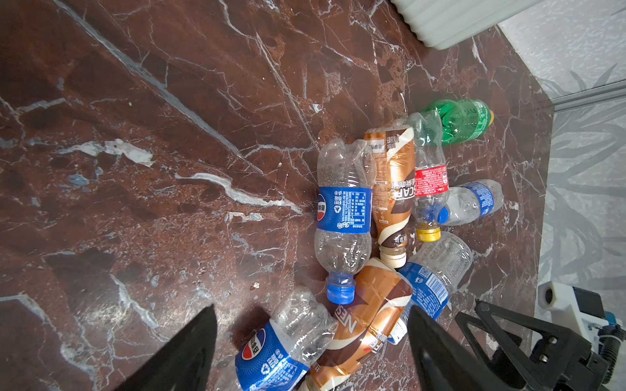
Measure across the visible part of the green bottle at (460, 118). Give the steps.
Physical span ≈ 5.9 cm
Edge pixels: (456, 101), (465, 140)
Span in pixels = √((465 − 456)² + (140 − 101)²) = 40 px
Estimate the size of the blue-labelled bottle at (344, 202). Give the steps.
Physical span ≈ 15.4 cm
Edge pixels: (341, 304), (347, 144)
Span in pixels = √((347 − 341)² + (304 − 144)²) = 160 px
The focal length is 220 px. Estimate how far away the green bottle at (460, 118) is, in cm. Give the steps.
Depth = focal length × physical span / span in pixels = 220 × 5.9 / 40 = 32.5 cm
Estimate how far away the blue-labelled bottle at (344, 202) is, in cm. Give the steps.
Depth = focal length × physical span / span in pixels = 220 × 15.4 / 160 = 21.2 cm
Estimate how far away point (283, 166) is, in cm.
23.9
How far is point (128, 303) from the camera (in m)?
0.176
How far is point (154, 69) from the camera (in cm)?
18.4
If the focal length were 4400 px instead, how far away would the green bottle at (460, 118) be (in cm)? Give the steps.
Depth = focal length × physical span / span in pixels = 4400 × 5.9 / 40 = 649.0 cm
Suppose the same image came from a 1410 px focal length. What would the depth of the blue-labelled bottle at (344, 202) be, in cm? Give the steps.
Depth = focal length × physical span / span in pixels = 1410 × 15.4 / 160 = 135.7 cm
